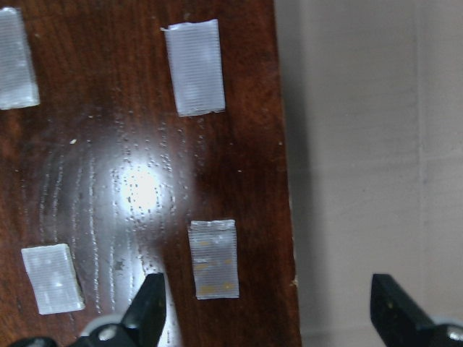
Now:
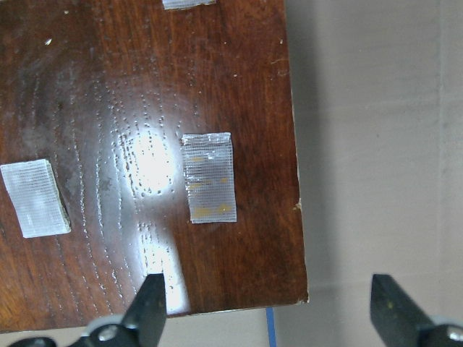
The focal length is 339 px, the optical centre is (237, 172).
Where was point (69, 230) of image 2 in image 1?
[83, 307]
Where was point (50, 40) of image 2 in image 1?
[74, 139]
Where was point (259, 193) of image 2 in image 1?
[259, 272]
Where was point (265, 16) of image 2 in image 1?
[267, 123]
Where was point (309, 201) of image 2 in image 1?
[300, 251]
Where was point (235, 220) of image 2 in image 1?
[237, 296]
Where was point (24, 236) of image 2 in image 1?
[41, 312]
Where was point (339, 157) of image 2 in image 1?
[328, 210]
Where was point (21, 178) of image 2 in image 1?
[41, 261]
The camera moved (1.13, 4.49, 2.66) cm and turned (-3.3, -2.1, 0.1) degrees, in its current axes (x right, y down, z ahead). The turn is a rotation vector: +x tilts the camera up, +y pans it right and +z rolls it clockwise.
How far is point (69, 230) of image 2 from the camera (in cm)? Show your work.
Match in image 1: (83, 307)
Lens distortion: small
Without the rotation = (83, 307) rotated by (3.3, 2.1, -0.1) degrees = (101, 283)
Shift in y = 283 - 230 = 53 px
Pixels from centre = 283 - 172 = 111 px
Depth = (focal length × move down - pixels from centre × move ahead) / shift = (339 × 4.49 - 111 × 2.66) / 53 = (1522.11 - 295.26) / 53 = 1226.85 / 53 = 23.1 cm
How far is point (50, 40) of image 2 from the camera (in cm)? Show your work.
Match in image 1: (74, 139)
Lens distortion: small
Without the rotation = (74, 139) rotated by (3.3, 2.1, -0.1) degrees = (88, 120)
Shift in y = 120 - 40 = 80 px
Pixels from centre = 120 - 172 = -52 px
Depth = (focal length × move down - pixels from centre × move ahead) / shift = (339 × 4.49 - (-52) × 2.66) / 80 = (1522.11 - (-138.32)) / 80 = 1660.43 / 80 = 20.8 cm
